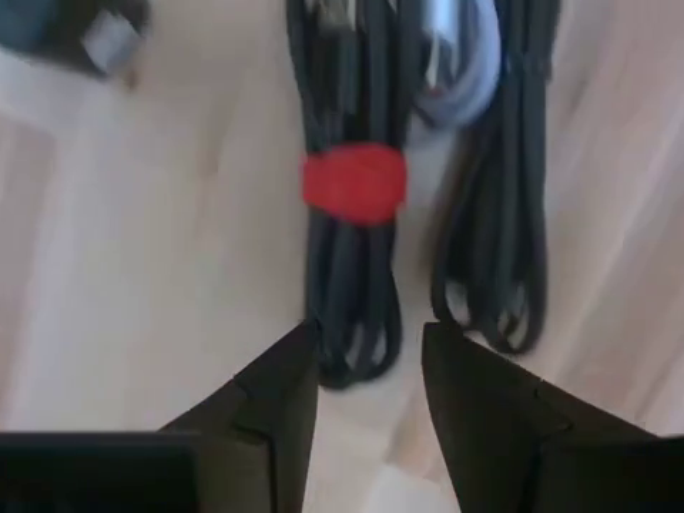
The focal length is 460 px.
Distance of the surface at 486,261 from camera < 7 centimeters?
nope
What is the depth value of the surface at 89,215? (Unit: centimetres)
~14.9 centimeters
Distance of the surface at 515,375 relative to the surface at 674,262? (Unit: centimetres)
~11.1 centimeters
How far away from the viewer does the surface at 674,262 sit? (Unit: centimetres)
~15.2 centimeters
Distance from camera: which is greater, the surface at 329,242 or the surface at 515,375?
the surface at 329,242
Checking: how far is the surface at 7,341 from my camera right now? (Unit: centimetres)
~15.7 centimeters
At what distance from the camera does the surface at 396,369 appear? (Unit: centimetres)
~15.9 centimeters
